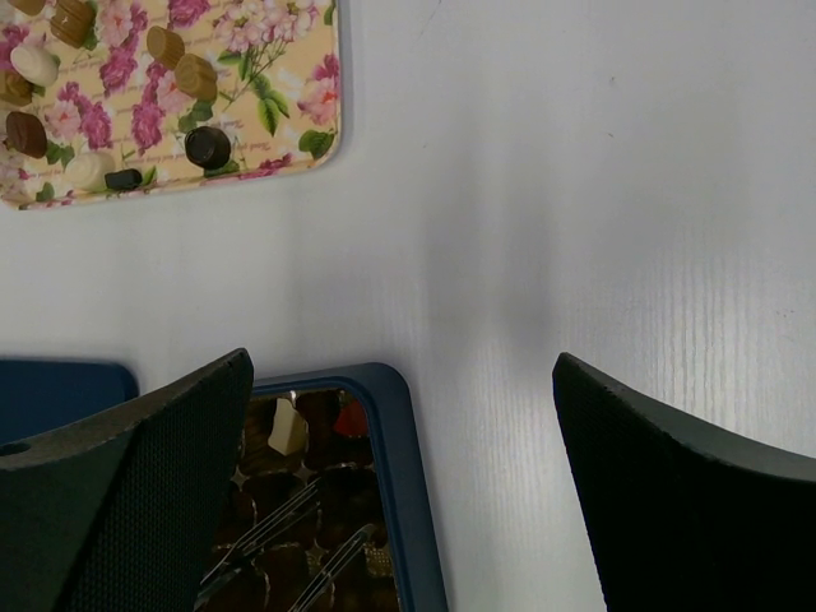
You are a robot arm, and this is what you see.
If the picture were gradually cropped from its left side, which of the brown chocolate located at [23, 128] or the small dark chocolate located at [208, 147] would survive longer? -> the small dark chocolate
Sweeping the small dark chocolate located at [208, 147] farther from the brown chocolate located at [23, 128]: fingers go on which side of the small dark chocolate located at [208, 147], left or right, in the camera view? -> left
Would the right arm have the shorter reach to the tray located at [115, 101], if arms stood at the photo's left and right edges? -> no
